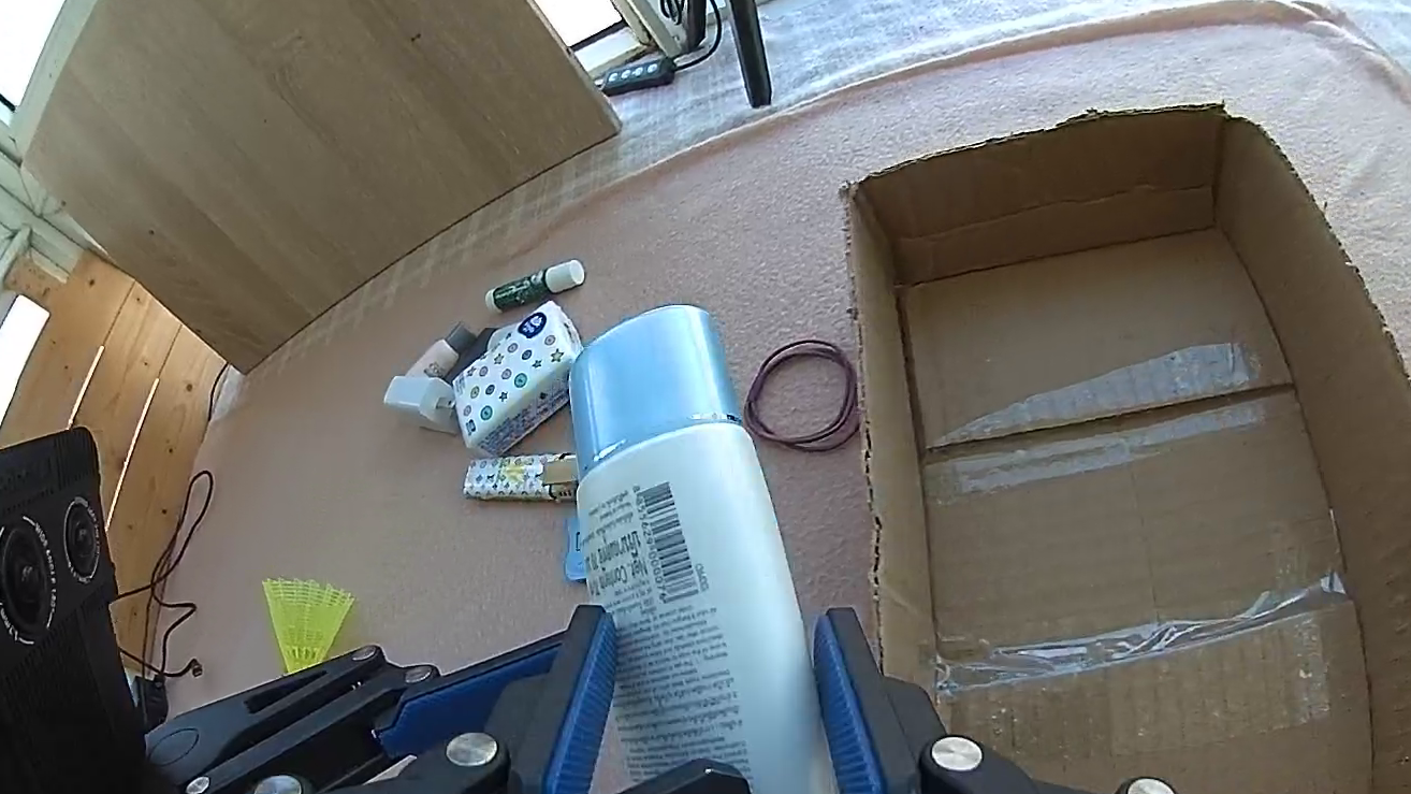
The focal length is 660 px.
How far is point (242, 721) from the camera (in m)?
0.121
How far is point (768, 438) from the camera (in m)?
0.272
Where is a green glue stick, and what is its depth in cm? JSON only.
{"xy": [514, 293], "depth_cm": 38.8}
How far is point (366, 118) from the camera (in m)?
0.417
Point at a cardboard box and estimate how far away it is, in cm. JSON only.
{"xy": [1171, 542], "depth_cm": 18.0}
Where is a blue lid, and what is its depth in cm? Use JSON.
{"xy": [652, 376], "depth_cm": 12.9}
